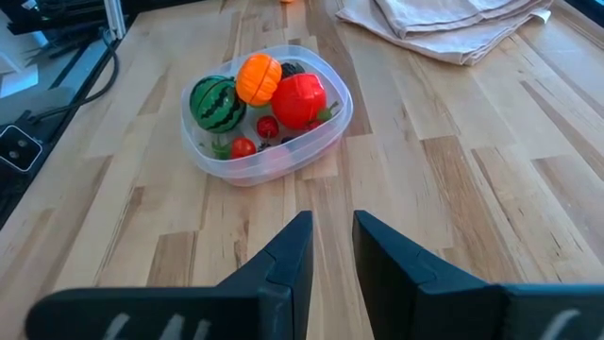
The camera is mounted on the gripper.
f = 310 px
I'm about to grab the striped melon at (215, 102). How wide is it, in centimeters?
4.8
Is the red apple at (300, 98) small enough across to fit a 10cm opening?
yes
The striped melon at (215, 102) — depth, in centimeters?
30.0
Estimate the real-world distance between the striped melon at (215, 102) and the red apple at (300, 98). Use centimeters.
8.4
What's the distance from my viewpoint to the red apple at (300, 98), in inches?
11.5
